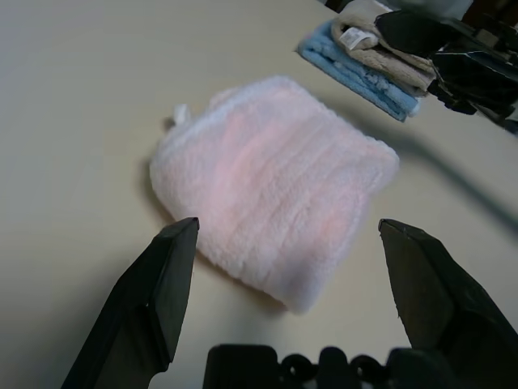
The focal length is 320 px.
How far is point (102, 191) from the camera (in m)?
0.187
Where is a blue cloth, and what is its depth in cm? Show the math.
Location: (317, 49)
Edges: (312, 34), (404, 119)
Size in the image = √((404 - 312)² + (119 - 34)²) = 125 px
Actual size ≈ 16.7 cm
Distance = focal length · actual size / size in the image = 320 · 16.7 / 125 = 42.8 cm
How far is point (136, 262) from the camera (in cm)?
8.5
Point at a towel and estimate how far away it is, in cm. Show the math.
Location: (278, 177)
Edges: (179, 121), (352, 240)
Size in the image = √((352 - 179)² + (240 - 121)²) = 210 px
Actual size ≈ 12.8 cm
Distance = focal length · actual size / size in the image = 320 · 12.8 / 210 = 19.5 cm
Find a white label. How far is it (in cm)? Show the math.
Location: (353, 36)
Edges: (342, 42), (367, 31)
Size in the image = √((367 - 342)² + (42 - 31)²) = 27 px
Actual size ≈ 3.2 cm
Distance = focal length · actual size / size in the image = 320 · 3.2 / 27 = 37.9 cm
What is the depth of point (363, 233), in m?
0.265
